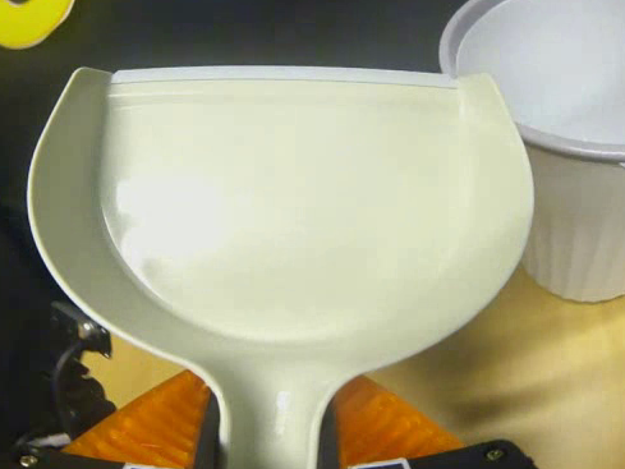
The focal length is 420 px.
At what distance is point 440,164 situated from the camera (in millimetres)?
160

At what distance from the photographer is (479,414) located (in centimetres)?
34.2

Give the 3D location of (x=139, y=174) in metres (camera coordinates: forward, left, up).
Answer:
(0.158, 0.072, 0.027)

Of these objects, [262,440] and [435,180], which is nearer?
[262,440]

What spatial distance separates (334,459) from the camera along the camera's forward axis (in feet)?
0.28

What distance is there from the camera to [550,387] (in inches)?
12.36

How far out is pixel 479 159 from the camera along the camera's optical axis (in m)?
0.15

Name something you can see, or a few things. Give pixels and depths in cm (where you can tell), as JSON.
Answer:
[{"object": "garbage bin", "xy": [601, 125]}, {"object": "dustpan", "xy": [281, 208], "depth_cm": 15.8}]

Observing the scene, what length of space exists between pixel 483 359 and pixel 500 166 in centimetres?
31.1

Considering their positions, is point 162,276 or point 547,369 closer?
point 162,276

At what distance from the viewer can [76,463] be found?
0.07 metres

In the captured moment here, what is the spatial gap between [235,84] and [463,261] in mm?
123

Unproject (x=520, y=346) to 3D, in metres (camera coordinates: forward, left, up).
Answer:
(0.361, -0.209, -0.133)

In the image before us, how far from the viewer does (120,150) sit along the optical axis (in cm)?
15.9

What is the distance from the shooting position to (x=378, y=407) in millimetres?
109

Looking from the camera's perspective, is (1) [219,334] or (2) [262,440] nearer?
(2) [262,440]

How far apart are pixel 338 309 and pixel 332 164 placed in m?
0.06

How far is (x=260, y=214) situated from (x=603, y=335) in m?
0.36
